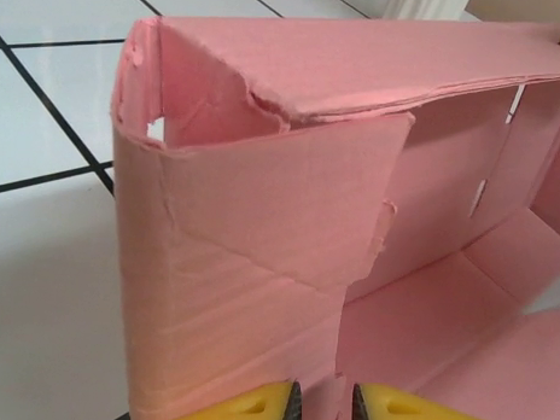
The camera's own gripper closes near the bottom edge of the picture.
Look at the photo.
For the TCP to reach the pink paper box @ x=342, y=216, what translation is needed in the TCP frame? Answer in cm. right: 0.2, then up: 4.2, then back: 0.2
